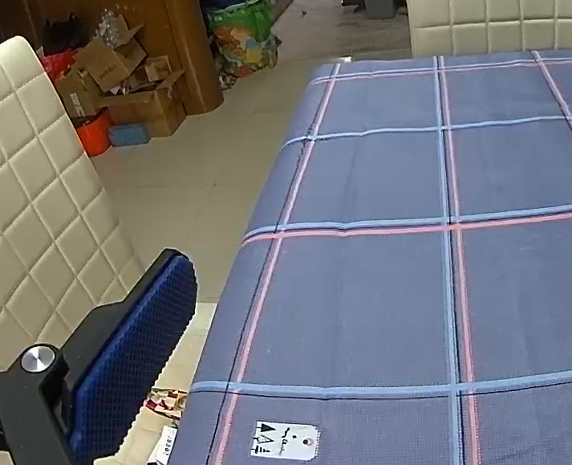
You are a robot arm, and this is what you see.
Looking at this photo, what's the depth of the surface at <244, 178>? 6 ft.
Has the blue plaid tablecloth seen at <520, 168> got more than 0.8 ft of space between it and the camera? Yes.
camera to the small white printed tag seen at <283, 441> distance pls 1 ft.
